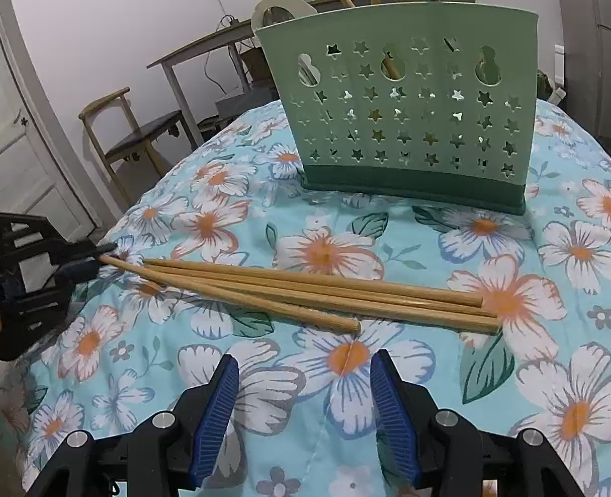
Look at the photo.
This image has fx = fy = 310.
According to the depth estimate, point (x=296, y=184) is 259mm from the camera.
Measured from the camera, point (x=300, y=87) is 201mm away.
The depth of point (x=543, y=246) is 149mm.
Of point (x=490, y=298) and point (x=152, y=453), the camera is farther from point (x=490, y=298).
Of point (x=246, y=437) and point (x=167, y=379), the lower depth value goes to point (x=246, y=437).
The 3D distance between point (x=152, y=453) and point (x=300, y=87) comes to 222mm.
